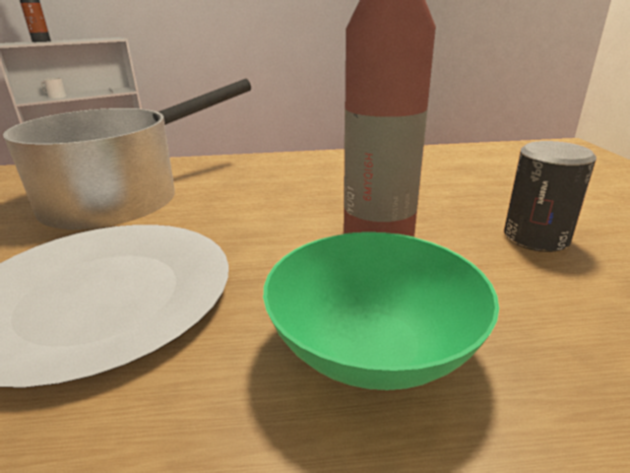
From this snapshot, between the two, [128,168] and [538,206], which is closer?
[538,206]

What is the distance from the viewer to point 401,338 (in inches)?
14.34

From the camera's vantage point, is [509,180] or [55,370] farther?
[509,180]

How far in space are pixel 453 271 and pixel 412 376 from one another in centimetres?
13.7

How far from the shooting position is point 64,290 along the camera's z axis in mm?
437

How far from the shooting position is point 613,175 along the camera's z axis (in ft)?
2.288

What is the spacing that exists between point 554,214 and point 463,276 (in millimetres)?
175

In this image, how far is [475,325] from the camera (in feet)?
1.074

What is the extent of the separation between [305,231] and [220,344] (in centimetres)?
21.7

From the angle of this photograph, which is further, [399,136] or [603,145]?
[603,145]

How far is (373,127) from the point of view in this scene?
43.3 cm

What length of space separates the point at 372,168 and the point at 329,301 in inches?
5.91

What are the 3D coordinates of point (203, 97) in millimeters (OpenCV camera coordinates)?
(-179, -223, 688)

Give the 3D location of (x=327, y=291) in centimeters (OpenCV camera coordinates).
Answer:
(1.1, 5.1, 40.0)

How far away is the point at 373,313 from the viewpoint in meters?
0.394

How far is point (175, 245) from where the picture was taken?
499 millimetres

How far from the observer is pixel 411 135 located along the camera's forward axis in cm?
43.9
